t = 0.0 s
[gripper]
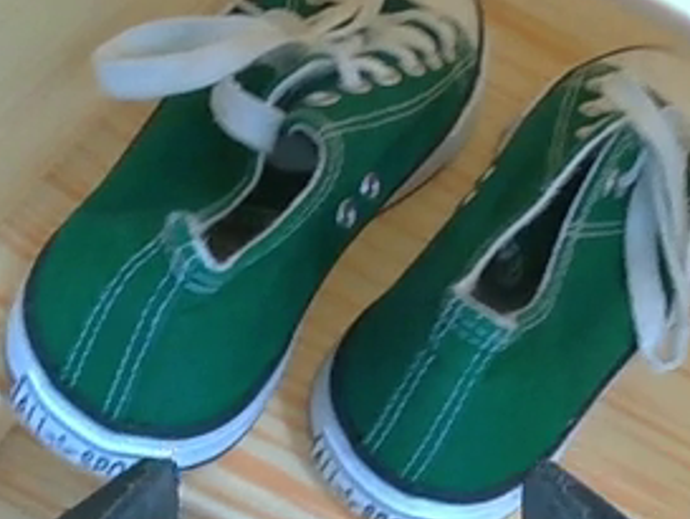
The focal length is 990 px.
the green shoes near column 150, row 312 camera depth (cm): 19.5
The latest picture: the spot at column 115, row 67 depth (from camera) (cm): 24.7
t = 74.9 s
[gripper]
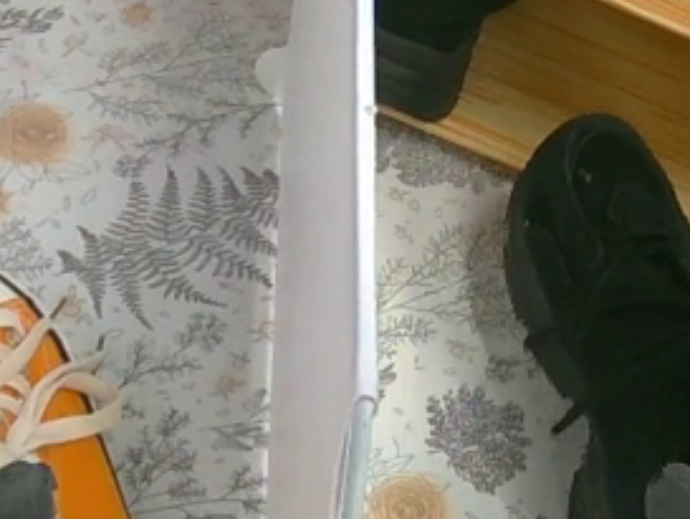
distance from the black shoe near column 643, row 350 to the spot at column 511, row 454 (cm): 11.3
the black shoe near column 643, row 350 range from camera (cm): 44.3
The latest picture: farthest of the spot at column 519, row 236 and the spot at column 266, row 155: spot at column 266, row 155
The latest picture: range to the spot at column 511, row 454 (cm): 52.4
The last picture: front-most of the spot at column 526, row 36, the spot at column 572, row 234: spot at column 572, row 234
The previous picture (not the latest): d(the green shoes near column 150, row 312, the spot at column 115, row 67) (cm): 7.9
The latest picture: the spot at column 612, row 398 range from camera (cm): 44.2
